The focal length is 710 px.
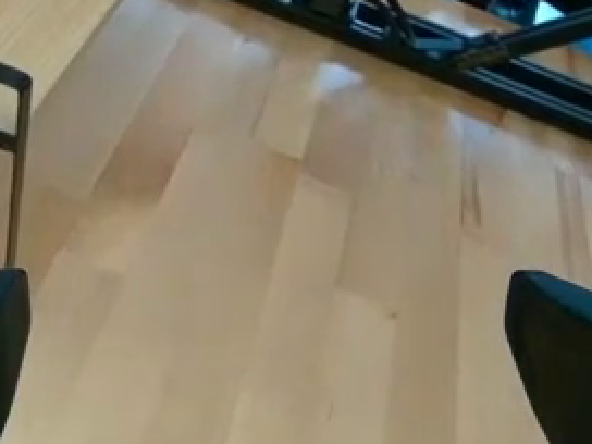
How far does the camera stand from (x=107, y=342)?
16.76 inches

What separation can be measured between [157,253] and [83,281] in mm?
57

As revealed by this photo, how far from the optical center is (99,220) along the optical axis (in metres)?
0.478

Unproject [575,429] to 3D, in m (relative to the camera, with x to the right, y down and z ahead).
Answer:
(0.035, 0.026, 0.097)

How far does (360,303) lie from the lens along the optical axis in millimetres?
516

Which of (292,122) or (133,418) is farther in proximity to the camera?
(292,122)

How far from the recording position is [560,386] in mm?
99

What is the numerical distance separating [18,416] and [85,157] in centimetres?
20.3

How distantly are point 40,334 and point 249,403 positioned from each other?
0.133m

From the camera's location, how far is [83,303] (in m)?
0.436

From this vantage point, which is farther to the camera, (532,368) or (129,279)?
(129,279)

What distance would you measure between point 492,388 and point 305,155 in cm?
22.6

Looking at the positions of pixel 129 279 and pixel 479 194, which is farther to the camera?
pixel 479 194

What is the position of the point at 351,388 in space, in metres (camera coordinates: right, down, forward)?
(0.033, 0.106, 0.470)

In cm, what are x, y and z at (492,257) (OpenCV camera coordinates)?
(15.5, 2.8, 59.5)

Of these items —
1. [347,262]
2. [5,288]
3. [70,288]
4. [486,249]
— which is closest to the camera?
[5,288]

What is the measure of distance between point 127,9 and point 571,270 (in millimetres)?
450

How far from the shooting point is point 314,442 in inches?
17.18

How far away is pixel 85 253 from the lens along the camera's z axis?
460mm

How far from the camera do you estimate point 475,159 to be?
668 mm

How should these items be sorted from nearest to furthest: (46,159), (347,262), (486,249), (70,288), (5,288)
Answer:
(5,288), (70,288), (46,159), (347,262), (486,249)

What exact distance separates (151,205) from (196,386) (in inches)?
5.51

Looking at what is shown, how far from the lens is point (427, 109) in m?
0.694
